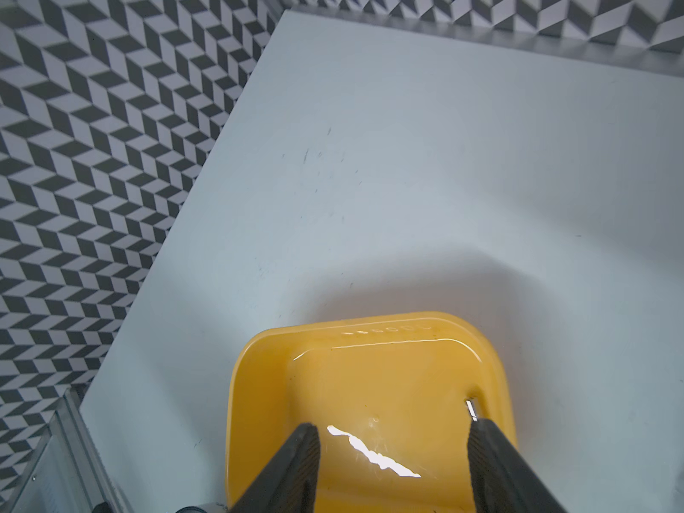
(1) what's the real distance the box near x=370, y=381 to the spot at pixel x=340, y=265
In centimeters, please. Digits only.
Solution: 11.8
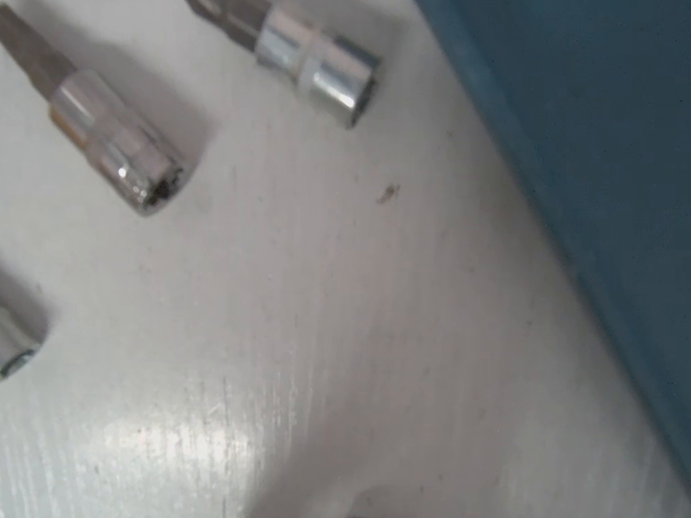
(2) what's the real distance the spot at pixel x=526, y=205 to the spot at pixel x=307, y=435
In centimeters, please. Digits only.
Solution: 5.6
